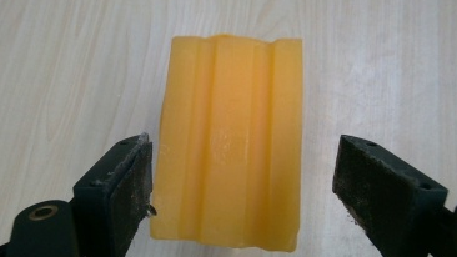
How broad is the ridged orange plastic block (meters)? No need to be exact. Reply in plain English. -> The width of the ridged orange plastic block is 0.07 m.
What distance separates the ridged orange plastic block from the camera (meters)? No need to be exact. Reply in plain English. -> From the lens, the ridged orange plastic block is about 0.13 m away.
length the ridged orange plastic block please
Measure in meters. No need to be exact. Reply in plain English. -> From one end to the other, the ridged orange plastic block is roughly 0.11 m.
